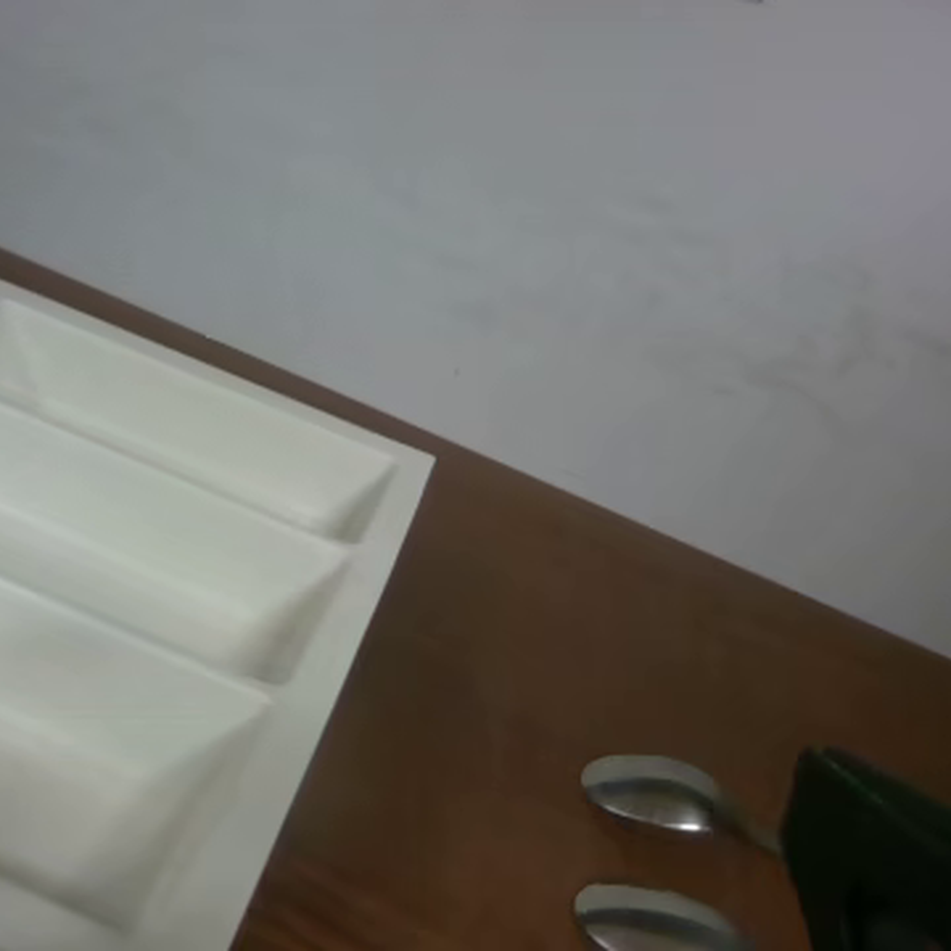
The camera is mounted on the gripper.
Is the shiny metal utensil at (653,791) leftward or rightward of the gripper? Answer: It's right for the shiny metal utensil at (653,791).
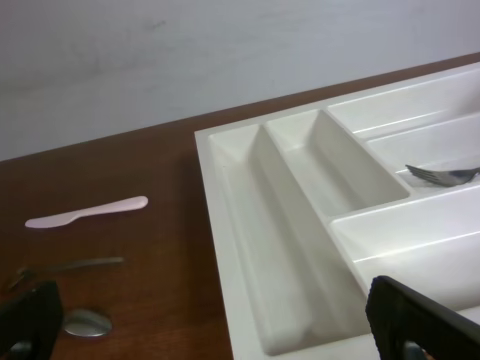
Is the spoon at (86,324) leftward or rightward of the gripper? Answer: It's left for the spoon at (86,324).
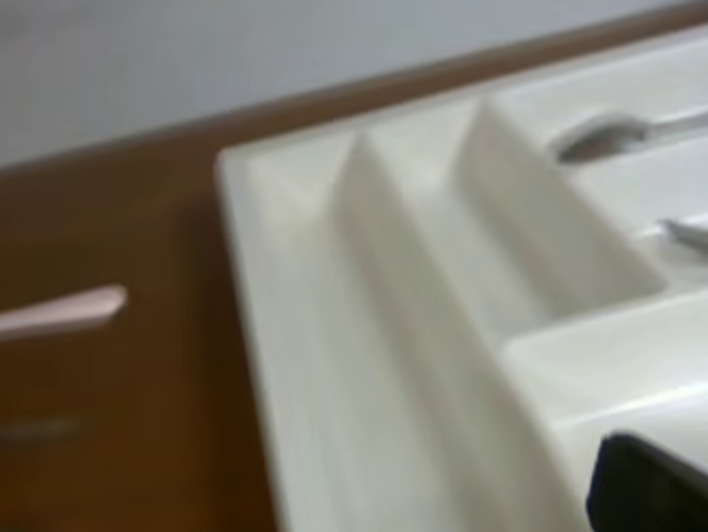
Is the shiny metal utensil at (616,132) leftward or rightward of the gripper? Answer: It's right for the shiny metal utensil at (616,132).
